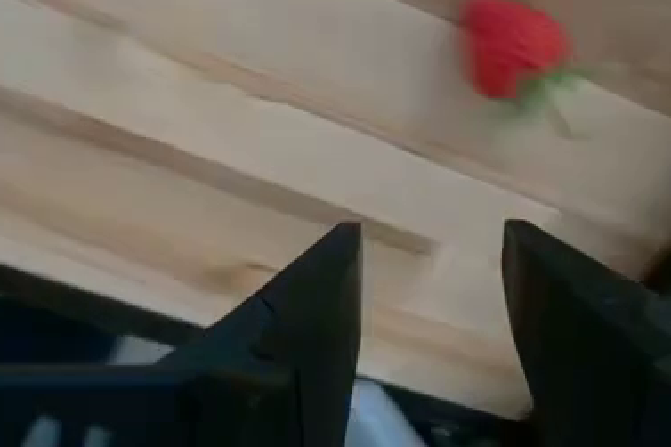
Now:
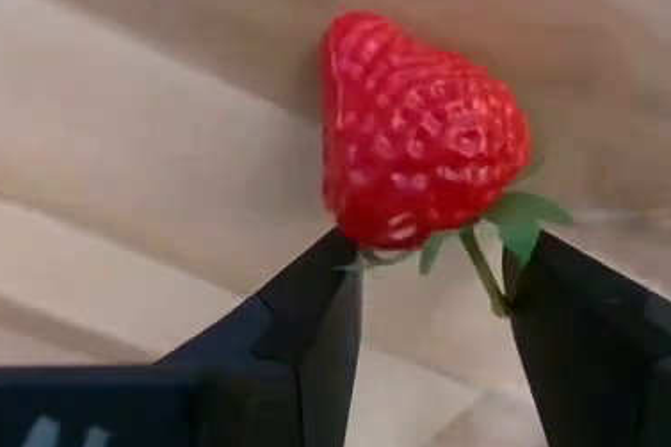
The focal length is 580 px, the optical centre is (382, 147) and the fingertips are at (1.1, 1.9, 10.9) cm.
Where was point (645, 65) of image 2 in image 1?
out of view
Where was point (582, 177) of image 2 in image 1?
[602, 45]
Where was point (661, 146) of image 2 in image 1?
[642, 21]
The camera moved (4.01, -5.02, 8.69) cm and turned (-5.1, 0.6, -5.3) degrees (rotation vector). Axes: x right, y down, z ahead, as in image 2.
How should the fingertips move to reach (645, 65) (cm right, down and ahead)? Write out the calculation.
In image 1: out of view, so can't triangulate
Depth ≈ 9.0 cm
Right of the camera = (x - centre x) × depth / focal length = (645 - 382) × 9.0 / 580 = 4.1 cm
Down from the camera = (y - centre y) × depth / focal length = (65 - 147) × 9.0 / 580 = -1.3 cm
From the fingertips = (right, down, depth) - fingertips = (4.1, -1.3, 9.0) - (1.1, 1.9, 10.9) = (3.0, -3.2, -1.9) cm
If I closed now, would that point be between the fingertips? no
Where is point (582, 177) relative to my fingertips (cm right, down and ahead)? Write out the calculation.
In image 1: (602, 45)
Lens distortion: small
With the camera's turn undone = (602, 45) rotated by (5.1, -0.6, 5.3) degrees = (610, 12)
Disparity in y = 12 - 177 = -165 px
Pixels from centre = 12 - 147 = -135 px
Depth = (focal length × move down - pixels from centre × move ahead) / disparity = (580 × (-5.02) - (-135) × 8.69) / (-165) = (-2911.6 - (-1173.15)) / (-165) = -1738.45 / (-165) = 10.5 cm
Right of the camera = (x - centre x) × depth / focal length = (582 - 382) × 10.5 / 580 = 3.6 cm
Down from the camera = (y - centre y) × depth / focal length = (177 - 147) × 10.5 / 580 = 0.5 cm
From the fingertips = (right, down, depth) - fingertips = (3.6, 0.5, 10.5) - (1.1, 1.9, 10.9) = (2.5, -1.4, -0.4) cm
If I closed now, would that point be between the fingertips? maybe
